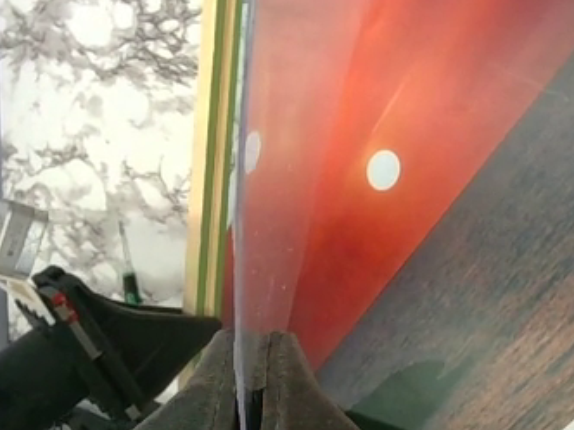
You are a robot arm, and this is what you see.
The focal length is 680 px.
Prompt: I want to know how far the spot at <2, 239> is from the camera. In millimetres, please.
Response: Approx. 384 mm.

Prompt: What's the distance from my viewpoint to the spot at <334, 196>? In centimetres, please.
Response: Approx. 46.4 cm.

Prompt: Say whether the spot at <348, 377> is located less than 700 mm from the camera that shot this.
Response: Yep.

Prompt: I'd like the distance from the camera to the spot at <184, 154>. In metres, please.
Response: Approx. 0.574 m.

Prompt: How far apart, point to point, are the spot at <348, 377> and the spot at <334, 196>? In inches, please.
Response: Approx. 5.0 in.

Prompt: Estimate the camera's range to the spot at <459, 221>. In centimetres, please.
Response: Approx. 40.5 cm.

